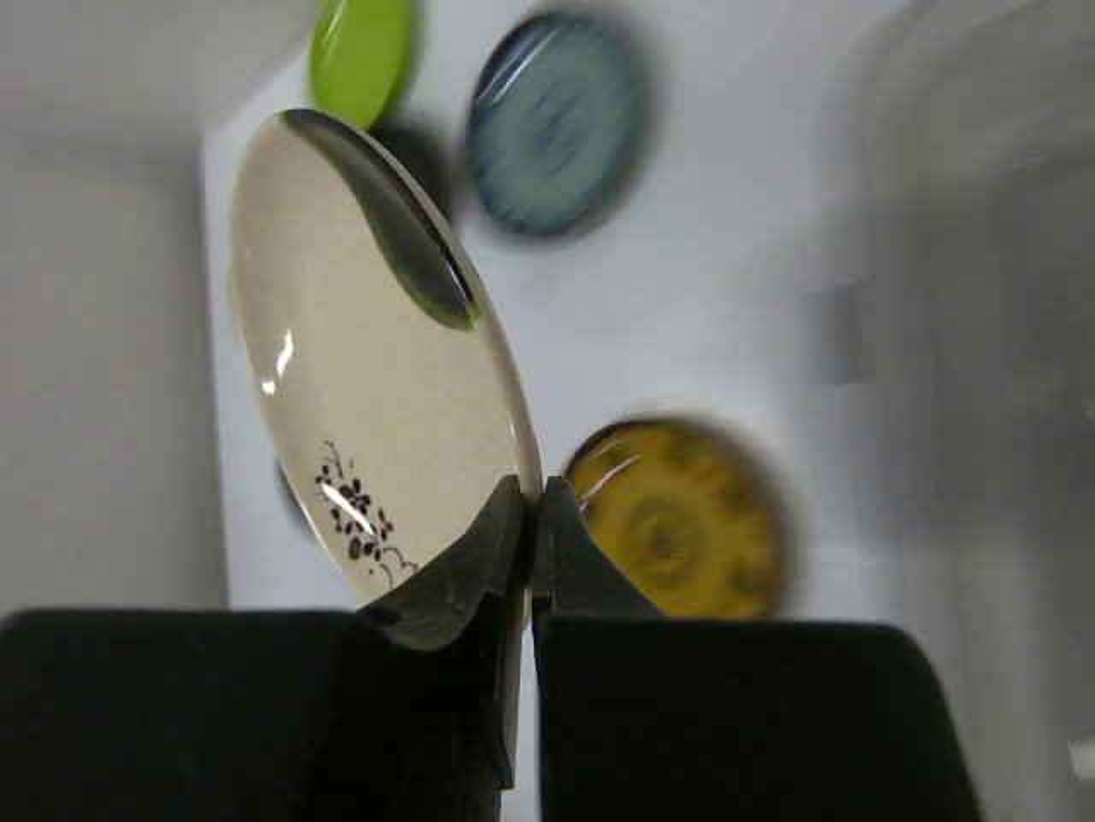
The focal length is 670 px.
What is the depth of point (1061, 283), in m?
0.263
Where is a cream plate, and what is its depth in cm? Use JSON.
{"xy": [378, 351], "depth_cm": 19.2}
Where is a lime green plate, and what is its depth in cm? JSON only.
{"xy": [363, 35], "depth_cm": 56.3}
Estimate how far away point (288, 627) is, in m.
0.034
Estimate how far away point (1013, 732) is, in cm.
27.7
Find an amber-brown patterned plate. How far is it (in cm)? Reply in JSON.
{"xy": [674, 500], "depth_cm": 38.0}
